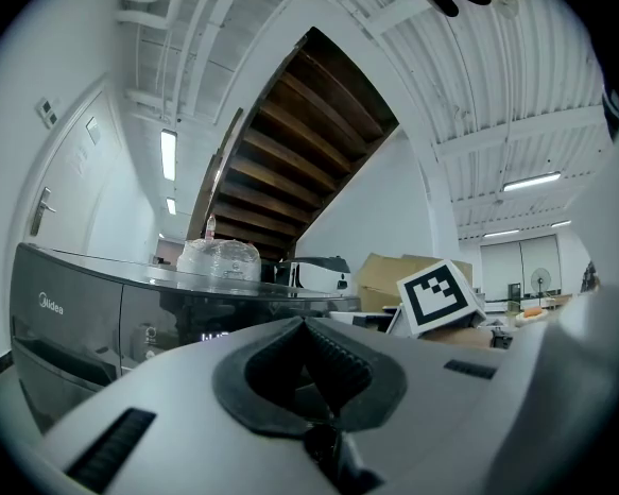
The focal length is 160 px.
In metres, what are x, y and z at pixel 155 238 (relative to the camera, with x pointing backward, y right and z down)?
(-3.282, -4.170, -0.204)

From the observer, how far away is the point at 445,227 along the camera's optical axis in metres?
1.700

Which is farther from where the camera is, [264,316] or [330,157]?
[330,157]

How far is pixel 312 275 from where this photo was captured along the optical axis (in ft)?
4.194

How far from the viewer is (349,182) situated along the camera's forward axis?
5.945 feet

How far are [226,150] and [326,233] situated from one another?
1.438 m

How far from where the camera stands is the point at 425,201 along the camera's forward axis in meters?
1.206

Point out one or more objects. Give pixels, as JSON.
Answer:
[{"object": "washing machine", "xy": [75, 326]}]

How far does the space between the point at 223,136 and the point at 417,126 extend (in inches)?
81.85

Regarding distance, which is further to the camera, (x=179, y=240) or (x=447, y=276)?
(x=179, y=240)

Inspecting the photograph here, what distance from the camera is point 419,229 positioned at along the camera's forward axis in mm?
1219

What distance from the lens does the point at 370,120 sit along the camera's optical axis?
1.248 m

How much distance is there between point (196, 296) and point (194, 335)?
0.043m

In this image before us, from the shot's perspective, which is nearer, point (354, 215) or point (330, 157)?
point (330, 157)

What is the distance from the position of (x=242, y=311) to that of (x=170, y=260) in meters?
5.618

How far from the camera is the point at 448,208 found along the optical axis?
168.9 cm

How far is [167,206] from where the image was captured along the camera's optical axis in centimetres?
308.4

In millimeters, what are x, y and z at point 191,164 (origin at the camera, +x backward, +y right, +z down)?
(-2072, -1947, -1379)
